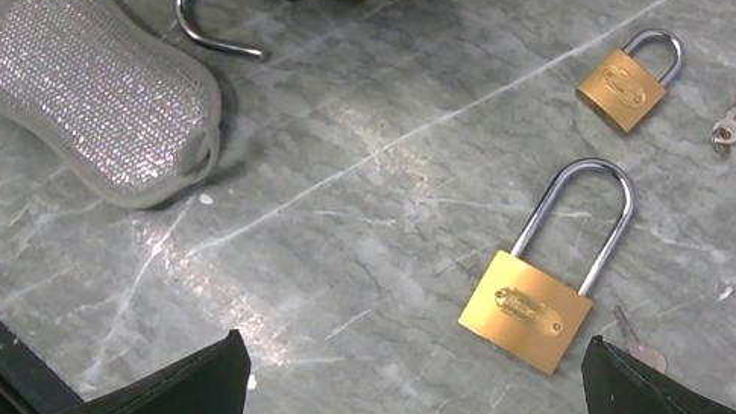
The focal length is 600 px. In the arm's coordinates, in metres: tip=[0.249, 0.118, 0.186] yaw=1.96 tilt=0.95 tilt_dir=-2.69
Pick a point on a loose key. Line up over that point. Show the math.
Loose key: at (726, 122)
Spot straight below the gripper: (453, 340)
Error right in the picture ≈ 0.146 m
Error up in the picture ≈ 0.116 m
Picture right, in the arm's axes = (cos(yaw), sin(yaw)) = (cos(1.96), sin(1.96)) = (-0.379, 0.925)
Picture up, in the arm's axes = (-sin(yaw), cos(yaw)) = (-0.925, -0.379)
Move = error right × picture right + error up × picture up = 0.146 × (-0.379, 0.925) + 0.116 × (-0.925, -0.379) = (-0.163, 0.091) m
Target = tip + move = (0.249, 0.118) + (-0.163, 0.091) = (0.086, 0.209) m
Length of the move = √((-0.163)² + 0.091²) = 0.187 m
Lined up to begin with (within 0.02 m)? 0.187 ≥ 0.02, so no
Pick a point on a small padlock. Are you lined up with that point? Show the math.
Small padlock: at (619, 85)
Spot straight below the gripper: (453, 340)
Error right in the picture ≈ 0.088 m
Error up in the picture ≈ 0.133 m
Picture right, in the arm's axes = (cos(yaw), sin(yaw)) = (cos(1.96), sin(1.96)) = (-0.379, 0.925)
Picture up, in the arm's axes = (-sin(yaw), cos(yaw)) = (-0.925, -0.379)
Move = error right × picture right + error up × picture up = 0.088 × (-0.379, 0.925) + 0.133 × (-0.925, -0.379) = (-0.156, 0.031) m
Target = tip + move = (0.249, 0.118) + (-0.156, 0.031) = (0.093, 0.149) m
Length of the move = √((-0.156)² + 0.031²) = 0.159 m
Lined up (within 0.02 m)? 0.159 ≥ 0.02, so no
